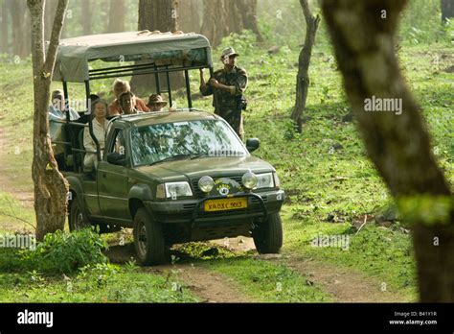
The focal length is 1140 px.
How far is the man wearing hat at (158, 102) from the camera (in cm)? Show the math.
Edge pixels: (147, 103), (167, 103)
True span ≈ 28.5 cm
Span in pixels = 167 − 147 = 20 px
Depth = focal length × true span / span in pixels = 1140 × 28.5 / 20 = 1624.5 cm
